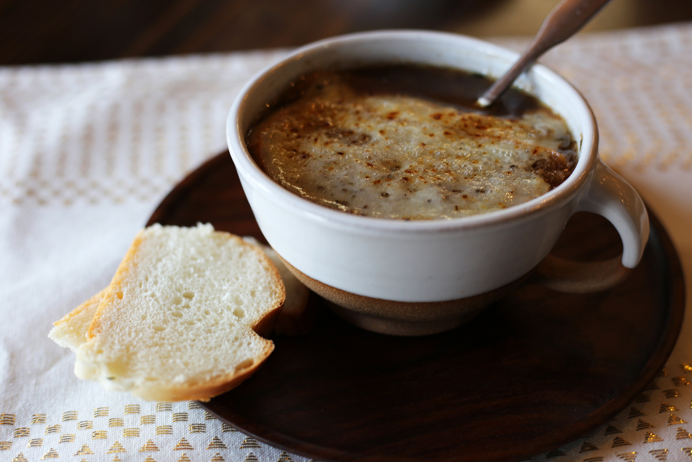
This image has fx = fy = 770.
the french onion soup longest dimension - 11 cm
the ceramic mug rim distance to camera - 22 cm
